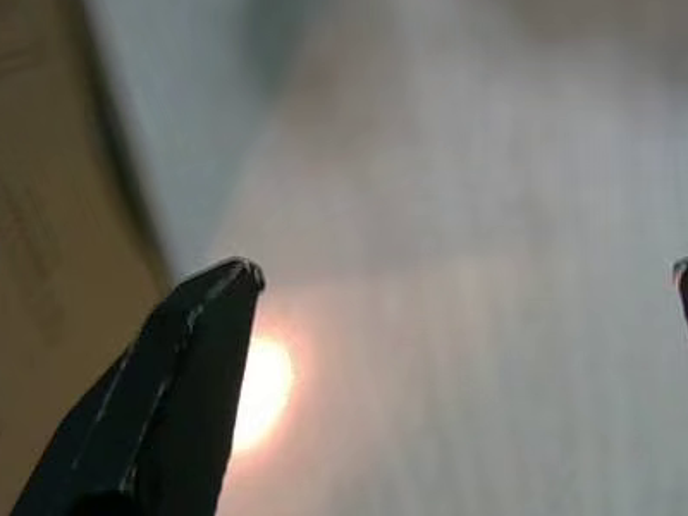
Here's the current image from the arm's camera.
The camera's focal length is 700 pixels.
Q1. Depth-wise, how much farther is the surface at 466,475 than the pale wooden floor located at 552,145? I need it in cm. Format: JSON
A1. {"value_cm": 19.5}

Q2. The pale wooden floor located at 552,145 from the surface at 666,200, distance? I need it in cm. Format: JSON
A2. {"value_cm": 10.4}

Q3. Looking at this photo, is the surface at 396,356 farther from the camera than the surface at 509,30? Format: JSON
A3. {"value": true}

